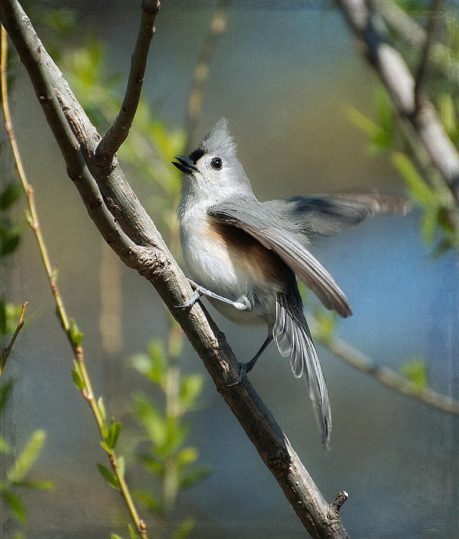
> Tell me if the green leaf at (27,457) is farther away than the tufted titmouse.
No.
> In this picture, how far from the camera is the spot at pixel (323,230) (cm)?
39.4 centimeters.
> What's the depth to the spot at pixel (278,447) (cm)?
31.9 centimeters.
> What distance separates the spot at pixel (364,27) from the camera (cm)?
40.1 centimeters.
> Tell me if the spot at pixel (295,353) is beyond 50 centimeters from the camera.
No.
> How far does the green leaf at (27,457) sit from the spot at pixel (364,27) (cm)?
24.5 centimeters.
